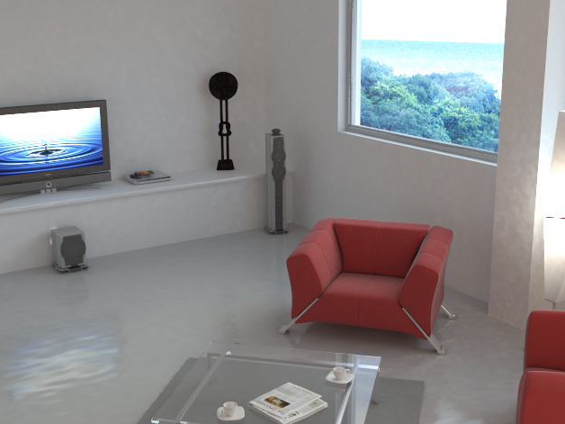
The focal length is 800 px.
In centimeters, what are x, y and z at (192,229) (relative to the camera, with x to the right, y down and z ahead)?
(-100, 19, 877)

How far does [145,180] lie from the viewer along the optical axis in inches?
338

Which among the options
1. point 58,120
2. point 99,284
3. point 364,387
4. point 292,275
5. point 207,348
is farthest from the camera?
point 58,120

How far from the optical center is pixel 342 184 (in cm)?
849

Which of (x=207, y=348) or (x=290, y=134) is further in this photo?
(x=290, y=134)

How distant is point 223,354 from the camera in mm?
5262

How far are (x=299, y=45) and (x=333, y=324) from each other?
3.61 metres

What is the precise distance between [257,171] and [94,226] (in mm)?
2034

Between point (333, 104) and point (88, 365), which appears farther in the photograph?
point (333, 104)

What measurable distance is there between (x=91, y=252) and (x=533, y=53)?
472cm

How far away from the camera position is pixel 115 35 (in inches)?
333

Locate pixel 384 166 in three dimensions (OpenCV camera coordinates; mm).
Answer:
(998, -450, 7850)

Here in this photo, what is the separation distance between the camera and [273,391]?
469 centimetres

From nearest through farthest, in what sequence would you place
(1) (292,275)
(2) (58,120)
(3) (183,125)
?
(1) (292,275), (2) (58,120), (3) (183,125)

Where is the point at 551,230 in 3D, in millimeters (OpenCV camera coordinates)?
(1873, 132, 5645)

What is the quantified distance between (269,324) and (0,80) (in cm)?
381

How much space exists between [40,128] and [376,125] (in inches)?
134

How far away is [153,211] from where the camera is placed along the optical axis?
27.8 ft

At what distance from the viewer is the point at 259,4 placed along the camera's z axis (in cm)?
929

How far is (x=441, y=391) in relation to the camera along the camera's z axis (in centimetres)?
538

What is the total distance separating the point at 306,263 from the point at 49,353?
205cm

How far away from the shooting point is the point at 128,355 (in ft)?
19.5
